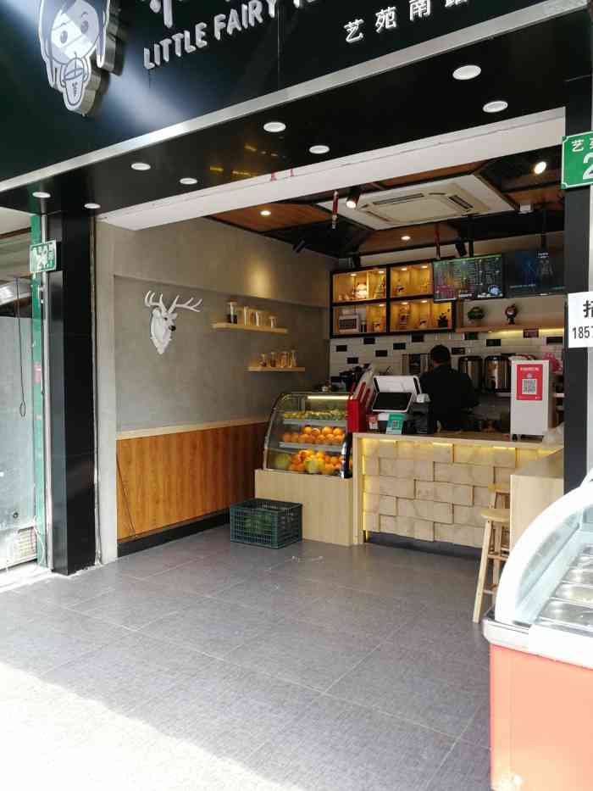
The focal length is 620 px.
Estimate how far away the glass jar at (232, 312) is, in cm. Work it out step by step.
Endpoints: (232, 301), (232, 324)
True size ~ 21.4 cm
Apparent size = 324 - 301 = 23 px
Distance from the camera = focal length * true size / apparent size = 620 * 21.4 / 23 = 576.9 cm
